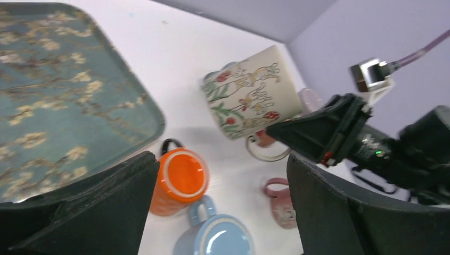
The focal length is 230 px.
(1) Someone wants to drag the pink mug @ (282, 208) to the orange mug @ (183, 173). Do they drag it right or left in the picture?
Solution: Left.
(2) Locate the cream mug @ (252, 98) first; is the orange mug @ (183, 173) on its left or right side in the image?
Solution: Left.
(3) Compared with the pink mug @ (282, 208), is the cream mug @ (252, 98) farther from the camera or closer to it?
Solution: Closer.
